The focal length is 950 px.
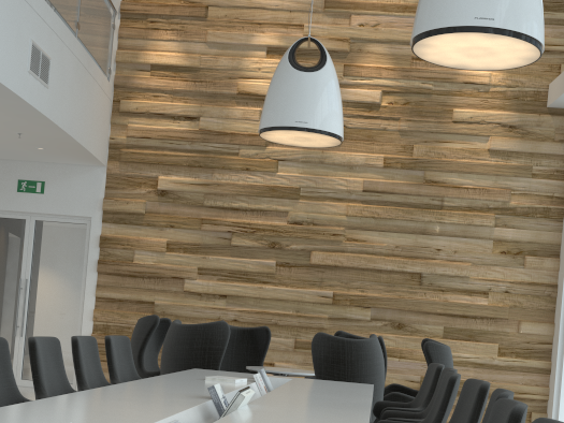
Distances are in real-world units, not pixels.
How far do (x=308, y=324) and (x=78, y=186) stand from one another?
145 inches

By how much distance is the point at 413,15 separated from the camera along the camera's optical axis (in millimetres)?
12873

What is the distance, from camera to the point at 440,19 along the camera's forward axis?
6139 millimetres

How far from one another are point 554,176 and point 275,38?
413 centimetres

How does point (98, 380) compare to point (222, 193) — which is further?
point (222, 193)

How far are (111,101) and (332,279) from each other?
389cm

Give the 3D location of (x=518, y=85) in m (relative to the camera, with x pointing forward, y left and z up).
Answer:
(12.58, -3.09, 1.64)

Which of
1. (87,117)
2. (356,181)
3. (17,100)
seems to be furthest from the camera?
(356,181)

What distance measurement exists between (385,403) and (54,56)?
5265 millimetres

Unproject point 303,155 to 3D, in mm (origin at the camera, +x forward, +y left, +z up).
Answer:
(12850, -291, 741)

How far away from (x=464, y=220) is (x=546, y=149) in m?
1.39

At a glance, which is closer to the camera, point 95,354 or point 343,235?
point 95,354

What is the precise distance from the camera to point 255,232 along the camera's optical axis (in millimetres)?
12797

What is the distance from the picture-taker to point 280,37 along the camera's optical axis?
13086 millimetres

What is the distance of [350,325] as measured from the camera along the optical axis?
41.0ft

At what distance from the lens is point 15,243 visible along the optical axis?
44.0 ft

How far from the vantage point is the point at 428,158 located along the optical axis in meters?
12.6

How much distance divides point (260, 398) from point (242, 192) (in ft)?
25.1

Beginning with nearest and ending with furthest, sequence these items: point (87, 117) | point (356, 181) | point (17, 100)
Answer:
point (17, 100) < point (87, 117) < point (356, 181)

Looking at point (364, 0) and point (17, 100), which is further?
point (364, 0)

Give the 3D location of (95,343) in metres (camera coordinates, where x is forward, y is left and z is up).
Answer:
(6.85, 1.34, -0.95)

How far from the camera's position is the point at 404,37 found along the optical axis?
12.9 meters

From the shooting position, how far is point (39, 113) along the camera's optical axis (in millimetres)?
10013
